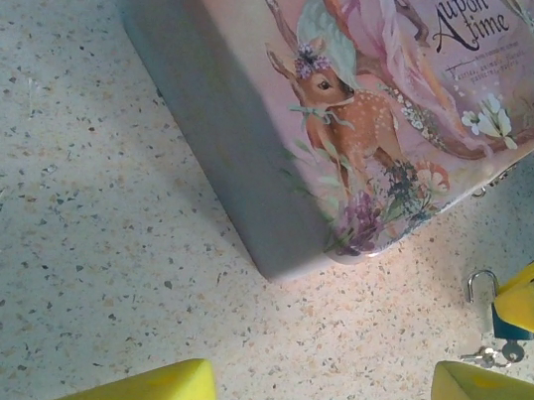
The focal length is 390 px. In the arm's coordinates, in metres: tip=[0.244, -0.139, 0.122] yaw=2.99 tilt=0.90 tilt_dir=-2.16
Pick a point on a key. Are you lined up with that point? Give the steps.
Key: at (493, 353)
Where the gripper would land if it went straight down: (215, 369)
Offset right in the image ≈ 0.197 m
Offset up in the image ≈ 0.011 m
Image right, in the arm's axes = (cos(yaw), sin(yaw)) = (cos(2.99), sin(2.99)) = (-0.989, 0.151)
Image up, in the arm's axes = (-sin(yaw), cos(yaw)) = (-0.151, -0.989)
Move = offset right × image right + offset up × image up = 0.197 × (-0.989, 0.151) + 0.011 × (-0.151, -0.989) = (-0.196, 0.019) m
Goal = tip + move = (0.244, -0.139) + (-0.196, 0.019) = (0.048, -0.120) m
Distance to move = √((-0.196)² + 0.019²) = 0.197 m
Lined up (within 0.02 m)? 0.197 ≥ 0.02, so no
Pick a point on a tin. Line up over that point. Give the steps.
Tin: at (397, 119)
Where the gripper would land if it went straight down: (215, 369)
Offset right in the image ≈ 0.048 m
Offset up in the image ≈ 0.103 m
Image right, in the arm's axes = (cos(yaw), sin(yaw)) = (cos(2.99), sin(2.99)) = (-0.989, 0.151)
Image up, in the arm's axes = (-sin(yaw), cos(yaw)) = (-0.151, -0.989)
Move = offset right × image right + offset up × image up = 0.048 × (-0.989, 0.151) + 0.103 × (-0.151, -0.989) = (-0.063, -0.095) m
Goal = tip + move = (0.244, -0.139) + (-0.063, -0.095) = (0.181, -0.234) m
Distance to move = √((-0.063)² + (-0.095)²) = 0.114 m
Lined up before the move (within 0.02 m)? 0.114 ≥ 0.02, so no
